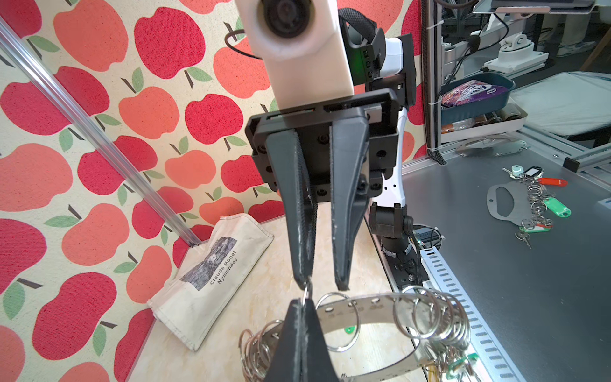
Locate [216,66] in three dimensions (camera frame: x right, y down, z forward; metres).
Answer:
(-0.237, -0.316, 0.601)

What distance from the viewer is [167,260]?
818 millimetres

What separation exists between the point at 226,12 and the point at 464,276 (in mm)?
796

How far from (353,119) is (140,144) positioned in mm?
834

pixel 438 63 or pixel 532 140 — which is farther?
pixel 532 140

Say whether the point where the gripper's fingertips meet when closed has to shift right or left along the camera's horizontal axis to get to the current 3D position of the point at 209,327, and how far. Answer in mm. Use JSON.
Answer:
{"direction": "left", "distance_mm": 242}

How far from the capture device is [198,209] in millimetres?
877

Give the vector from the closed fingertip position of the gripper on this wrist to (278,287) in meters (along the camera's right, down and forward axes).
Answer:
(-0.062, 0.211, 0.503)

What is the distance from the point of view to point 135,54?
1.909ft

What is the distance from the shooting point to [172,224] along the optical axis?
874 mm

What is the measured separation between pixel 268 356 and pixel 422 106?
2.518ft

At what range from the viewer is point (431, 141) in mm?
729

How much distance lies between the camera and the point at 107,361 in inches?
22.08

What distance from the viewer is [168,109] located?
662 millimetres

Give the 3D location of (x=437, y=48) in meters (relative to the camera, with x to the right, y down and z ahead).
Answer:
(0.370, -0.348, 0.576)

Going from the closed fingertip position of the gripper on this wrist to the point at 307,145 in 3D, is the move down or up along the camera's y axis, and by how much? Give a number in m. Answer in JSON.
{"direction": "up", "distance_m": 0.076}

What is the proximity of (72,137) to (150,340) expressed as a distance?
61.1 cm

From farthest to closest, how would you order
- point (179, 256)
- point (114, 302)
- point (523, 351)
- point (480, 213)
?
point (179, 256) > point (114, 302) > point (480, 213) > point (523, 351)

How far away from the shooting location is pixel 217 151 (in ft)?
2.428

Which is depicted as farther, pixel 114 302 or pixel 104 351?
pixel 114 302

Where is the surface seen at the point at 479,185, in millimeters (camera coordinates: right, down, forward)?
(503, -5, 599)

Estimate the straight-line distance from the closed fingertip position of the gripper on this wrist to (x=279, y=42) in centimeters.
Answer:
11.2

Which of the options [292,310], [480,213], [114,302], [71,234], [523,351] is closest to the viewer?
[292,310]

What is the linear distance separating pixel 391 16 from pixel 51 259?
1.032 meters

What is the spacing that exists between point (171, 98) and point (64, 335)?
0.618 meters

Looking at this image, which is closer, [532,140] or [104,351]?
[104,351]

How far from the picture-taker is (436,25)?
0.547 meters
